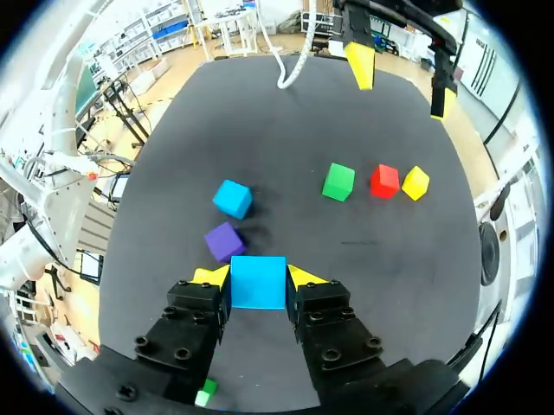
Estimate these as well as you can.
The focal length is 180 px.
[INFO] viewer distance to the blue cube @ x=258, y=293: 9.0cm
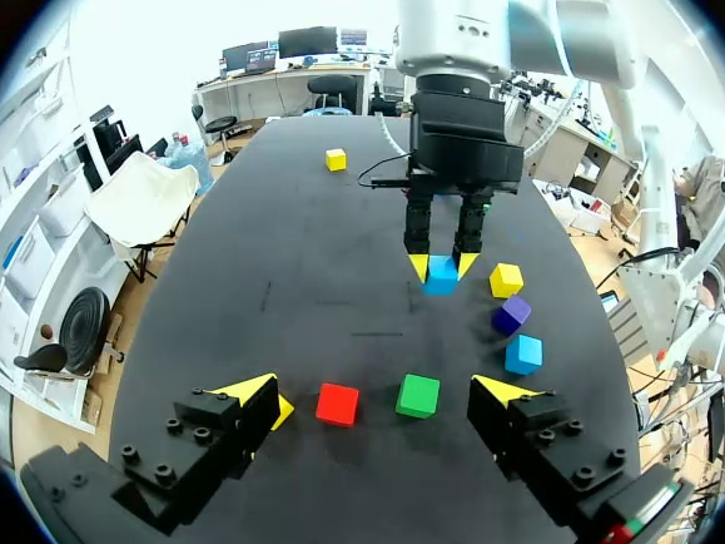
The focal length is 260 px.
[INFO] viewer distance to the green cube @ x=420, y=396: 19.7cm
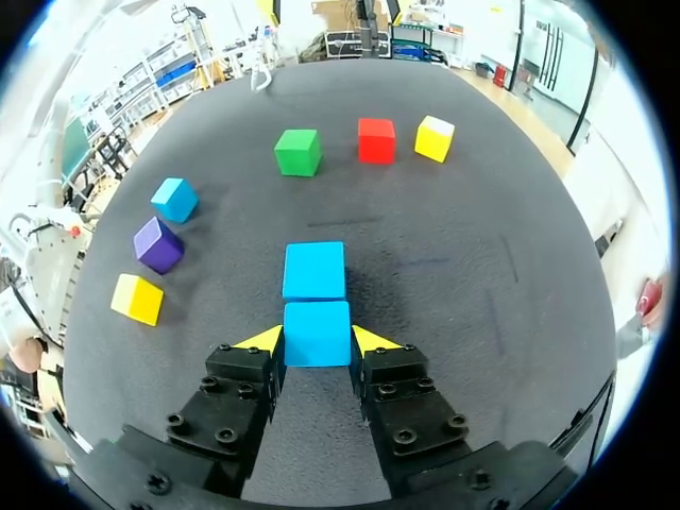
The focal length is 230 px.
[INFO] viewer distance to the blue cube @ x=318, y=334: 9.1cm
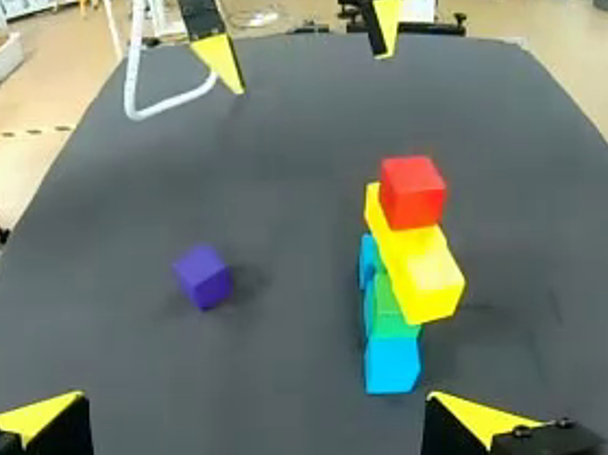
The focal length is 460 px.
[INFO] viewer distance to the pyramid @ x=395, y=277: 26.1cm
